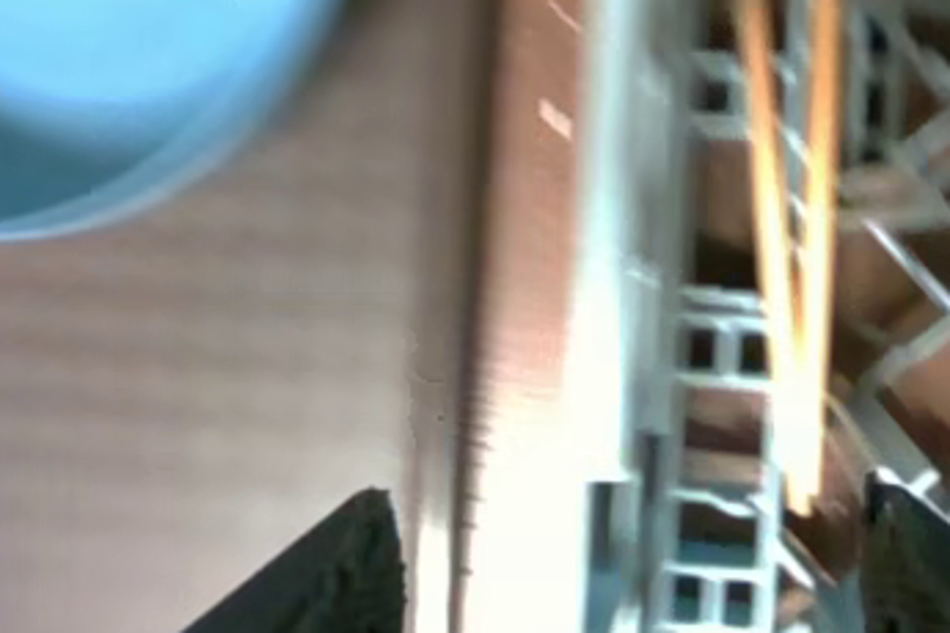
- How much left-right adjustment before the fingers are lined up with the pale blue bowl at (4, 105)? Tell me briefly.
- 0.184 meters to the left, more or less.
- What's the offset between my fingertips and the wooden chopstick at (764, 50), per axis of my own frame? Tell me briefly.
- The wooden chopstick at (764, 50) is 0.038 meters to the right, 0.020 meters up and 0.152 meters forward.
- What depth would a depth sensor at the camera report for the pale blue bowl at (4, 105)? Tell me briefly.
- Roughly 0.267 meters.
